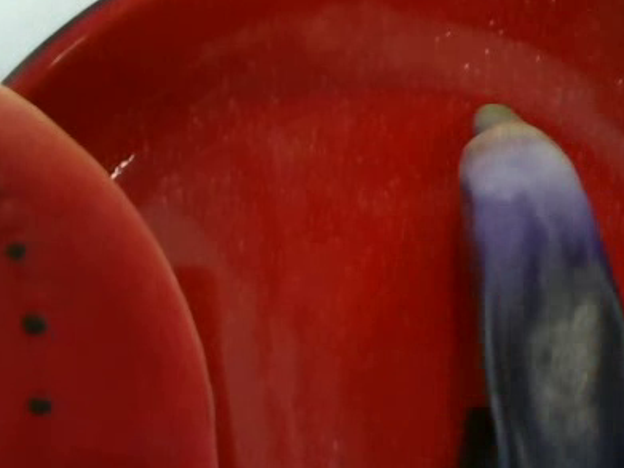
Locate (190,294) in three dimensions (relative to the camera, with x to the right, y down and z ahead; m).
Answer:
(-0.034, 0.017, 0.271)

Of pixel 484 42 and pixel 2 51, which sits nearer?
pixel 484 42

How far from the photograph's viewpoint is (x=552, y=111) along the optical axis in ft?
0.829

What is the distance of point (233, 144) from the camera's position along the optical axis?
0.917 feet

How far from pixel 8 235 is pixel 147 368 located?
44 millimetres

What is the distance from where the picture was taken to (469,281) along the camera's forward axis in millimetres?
250

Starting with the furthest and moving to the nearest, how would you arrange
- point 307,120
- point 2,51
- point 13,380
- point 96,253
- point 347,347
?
point 2,51
point 307,120
point 347,347
point 96,253
point 13,380

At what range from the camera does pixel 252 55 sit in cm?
27.8

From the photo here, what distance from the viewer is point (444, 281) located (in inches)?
9.93

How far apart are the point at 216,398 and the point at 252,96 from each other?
8.6 centimetres

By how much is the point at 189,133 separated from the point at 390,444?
10.7cm

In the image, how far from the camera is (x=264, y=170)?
0.276 metres

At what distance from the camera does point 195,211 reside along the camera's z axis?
27.8 centimetres

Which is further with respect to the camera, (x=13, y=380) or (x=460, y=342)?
(x=460, y=342)

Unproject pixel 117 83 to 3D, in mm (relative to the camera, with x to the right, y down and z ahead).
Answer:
(-53, -41, 275)

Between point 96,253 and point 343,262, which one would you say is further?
point 343,262

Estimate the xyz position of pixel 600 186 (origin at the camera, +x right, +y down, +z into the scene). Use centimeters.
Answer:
(7.4, -1.2, 24.5)

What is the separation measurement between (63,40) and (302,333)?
0.099 meters

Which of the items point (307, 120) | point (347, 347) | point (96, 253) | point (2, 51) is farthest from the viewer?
point (2, 51)

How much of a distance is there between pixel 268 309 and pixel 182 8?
8.4cm

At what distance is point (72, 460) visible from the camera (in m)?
0.205

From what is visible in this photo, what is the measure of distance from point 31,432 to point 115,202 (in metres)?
0.066

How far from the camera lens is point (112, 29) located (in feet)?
0.867
